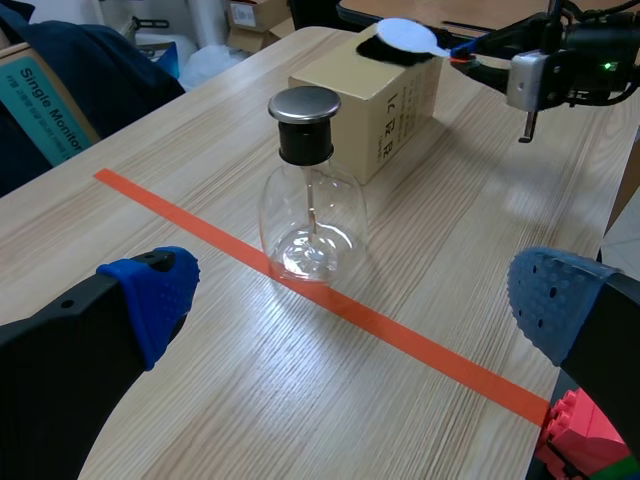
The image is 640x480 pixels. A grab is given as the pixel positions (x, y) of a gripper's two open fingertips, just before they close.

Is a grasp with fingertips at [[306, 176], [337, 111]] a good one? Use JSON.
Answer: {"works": true}

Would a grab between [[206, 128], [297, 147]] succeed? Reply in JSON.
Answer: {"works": false, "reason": "finger_hits_object"}

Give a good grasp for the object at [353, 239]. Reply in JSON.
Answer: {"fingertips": [[259, 131], [358, 152]]}

